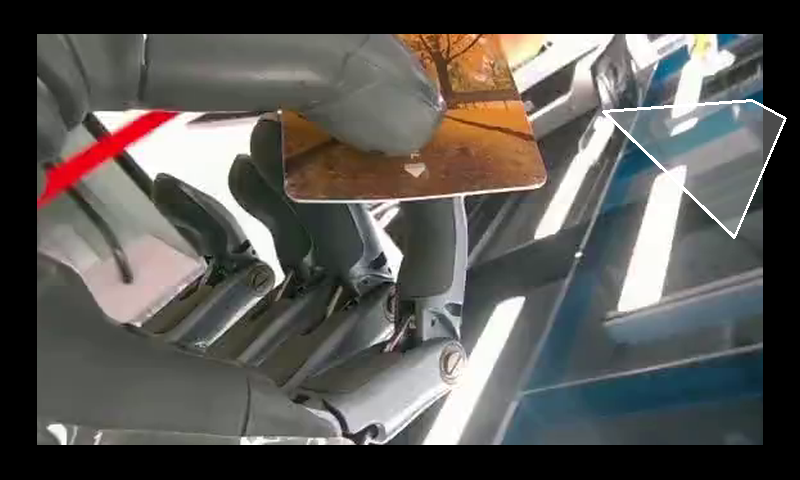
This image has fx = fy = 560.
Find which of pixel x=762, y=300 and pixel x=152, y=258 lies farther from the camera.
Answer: Pixel x=762, y=300
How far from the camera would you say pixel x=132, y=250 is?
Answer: Approximately 4.8 ft
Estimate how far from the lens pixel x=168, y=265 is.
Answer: Approximately 5.0 ft
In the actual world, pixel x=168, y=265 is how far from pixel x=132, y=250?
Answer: Approximately 0.3 ft
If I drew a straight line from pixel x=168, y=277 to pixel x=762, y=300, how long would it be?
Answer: Approximately 7.5 ft
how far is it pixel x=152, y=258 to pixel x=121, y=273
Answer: Approximately 0.3 ft
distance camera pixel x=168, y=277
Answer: Approximately 4.9 ft
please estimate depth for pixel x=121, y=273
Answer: Approximately 4.7 ft
